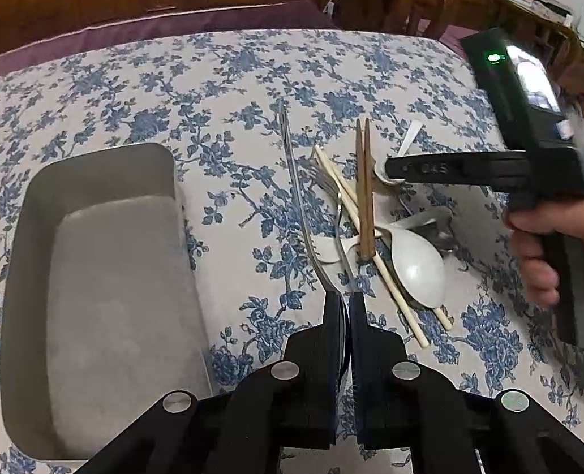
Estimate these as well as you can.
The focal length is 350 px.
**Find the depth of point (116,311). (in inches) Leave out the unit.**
8.4

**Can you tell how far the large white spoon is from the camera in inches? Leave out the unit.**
9.0

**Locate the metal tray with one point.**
(119,293)

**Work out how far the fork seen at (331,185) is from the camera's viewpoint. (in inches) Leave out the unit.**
11.8

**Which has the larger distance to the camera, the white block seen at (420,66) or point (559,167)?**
not in this picture

